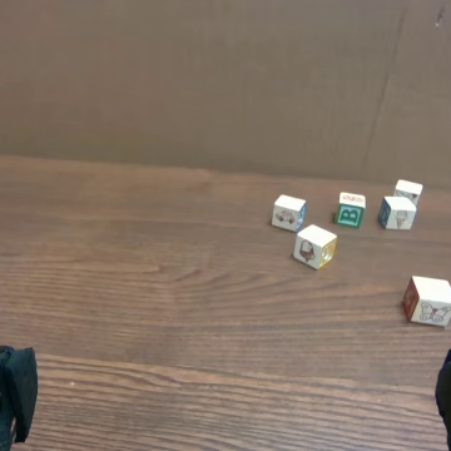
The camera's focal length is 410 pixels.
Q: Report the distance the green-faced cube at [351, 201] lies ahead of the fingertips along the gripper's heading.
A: 36.9 cm
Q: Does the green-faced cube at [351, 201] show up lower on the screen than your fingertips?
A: No
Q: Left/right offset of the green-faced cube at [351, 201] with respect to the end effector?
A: Right 15.2 cm
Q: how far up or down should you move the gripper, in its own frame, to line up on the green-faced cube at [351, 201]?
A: Down 11.0 cm
